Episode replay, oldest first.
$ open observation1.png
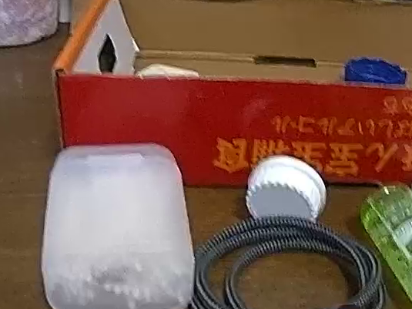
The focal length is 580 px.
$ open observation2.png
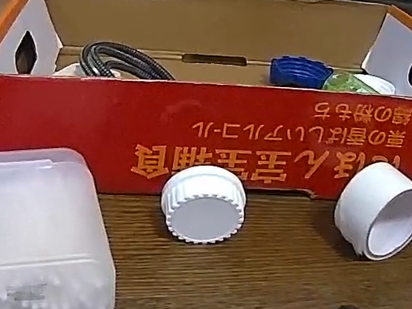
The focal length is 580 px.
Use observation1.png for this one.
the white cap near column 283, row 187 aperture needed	4.1 cm
